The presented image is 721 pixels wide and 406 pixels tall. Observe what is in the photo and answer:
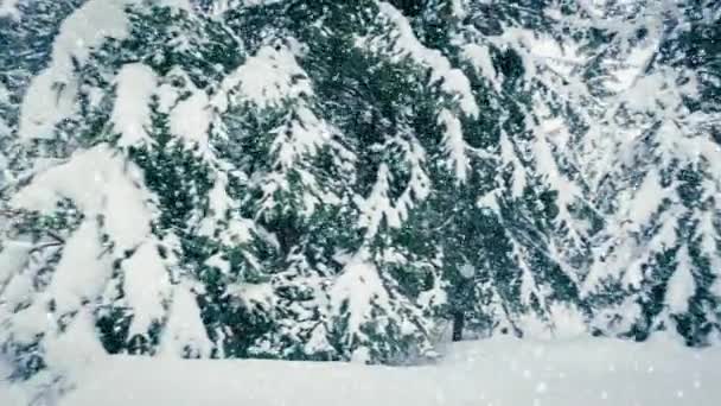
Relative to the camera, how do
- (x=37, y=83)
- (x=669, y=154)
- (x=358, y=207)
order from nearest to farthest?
1. (x=37, y=83)
2. (x=358, y=207)
3. (x=669, y=154)

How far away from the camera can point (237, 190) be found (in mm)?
6668

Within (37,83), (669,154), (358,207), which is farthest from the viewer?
(669,154)

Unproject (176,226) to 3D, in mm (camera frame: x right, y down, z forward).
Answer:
(-2203, 276, 6453)

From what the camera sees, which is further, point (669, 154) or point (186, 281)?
point (669, 154)

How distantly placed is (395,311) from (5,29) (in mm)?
6860

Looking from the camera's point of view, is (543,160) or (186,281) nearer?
(186,281)

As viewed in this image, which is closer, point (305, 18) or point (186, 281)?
point (186, 281)

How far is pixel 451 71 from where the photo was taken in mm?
6820

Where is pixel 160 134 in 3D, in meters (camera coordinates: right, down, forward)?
(-2.25, -0.77, 6.09)

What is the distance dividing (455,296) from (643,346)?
4195mm

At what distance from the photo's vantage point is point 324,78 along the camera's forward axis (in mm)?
7922

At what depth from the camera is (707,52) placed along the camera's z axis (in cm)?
913

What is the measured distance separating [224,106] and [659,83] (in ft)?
23.7

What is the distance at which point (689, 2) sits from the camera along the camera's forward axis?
9.32 metres

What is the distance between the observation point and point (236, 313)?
21.8ft

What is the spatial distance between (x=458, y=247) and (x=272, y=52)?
13.8 ft

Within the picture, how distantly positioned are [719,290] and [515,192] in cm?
357

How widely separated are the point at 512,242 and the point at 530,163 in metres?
1.42

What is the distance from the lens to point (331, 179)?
7.16 m

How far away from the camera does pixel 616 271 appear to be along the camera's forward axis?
9273 mm

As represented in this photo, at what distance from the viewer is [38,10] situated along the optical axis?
7.63 meters

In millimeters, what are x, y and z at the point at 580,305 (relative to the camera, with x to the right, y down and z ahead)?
(4040, 1884, 9922)
